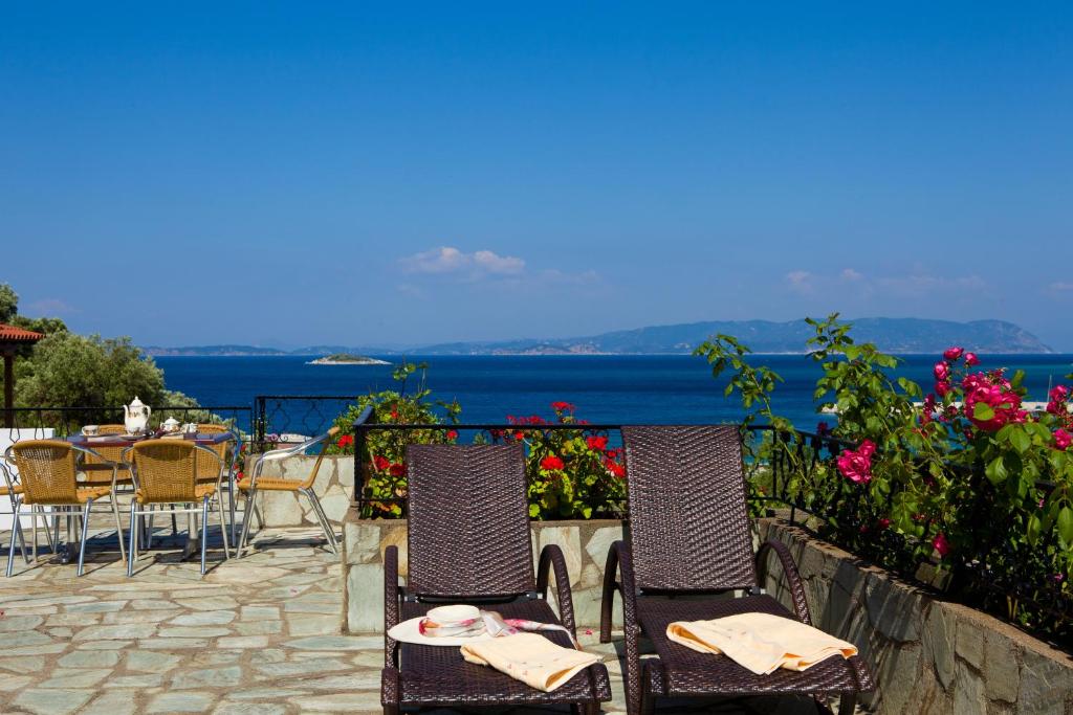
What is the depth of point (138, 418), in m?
7.172
